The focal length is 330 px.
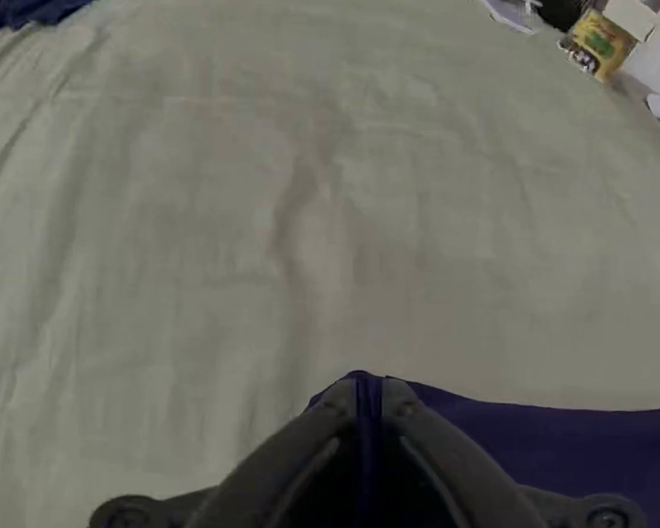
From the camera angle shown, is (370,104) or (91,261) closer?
(91,261)

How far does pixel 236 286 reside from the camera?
15.0 cm

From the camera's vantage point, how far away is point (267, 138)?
0.193 metres

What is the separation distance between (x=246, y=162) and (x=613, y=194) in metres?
0.308

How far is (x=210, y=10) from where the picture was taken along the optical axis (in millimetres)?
276

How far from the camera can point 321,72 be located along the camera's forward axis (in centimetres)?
23.3

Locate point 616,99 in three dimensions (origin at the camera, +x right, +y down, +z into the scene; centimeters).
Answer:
(45.3, -26.4, 35.5)

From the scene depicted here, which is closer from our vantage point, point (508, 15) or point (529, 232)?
point (529, 232)

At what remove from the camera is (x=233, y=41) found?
0.245 meters

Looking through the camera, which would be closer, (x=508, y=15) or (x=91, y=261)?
(x=91, y=261)

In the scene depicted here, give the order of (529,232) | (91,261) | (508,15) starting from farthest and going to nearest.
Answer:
(508,15) → (529,232) → (91,261)

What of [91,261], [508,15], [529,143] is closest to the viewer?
[91,261]

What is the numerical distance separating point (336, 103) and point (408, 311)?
5.99 inches

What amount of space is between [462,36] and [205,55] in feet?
0.982

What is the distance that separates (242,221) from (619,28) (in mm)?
620

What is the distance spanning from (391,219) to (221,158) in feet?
0.340

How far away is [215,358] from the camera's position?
0.444 feet

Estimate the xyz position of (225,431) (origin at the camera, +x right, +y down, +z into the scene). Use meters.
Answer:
(-0.044, 0.068, 0.122)

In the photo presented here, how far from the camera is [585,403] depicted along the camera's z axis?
0.140m

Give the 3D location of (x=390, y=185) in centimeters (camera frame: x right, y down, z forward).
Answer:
(3.5, -4.6, 18.8)

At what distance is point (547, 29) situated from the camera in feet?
1.489

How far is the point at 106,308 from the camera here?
13.7 cm

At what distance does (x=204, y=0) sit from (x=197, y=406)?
406 millimetres
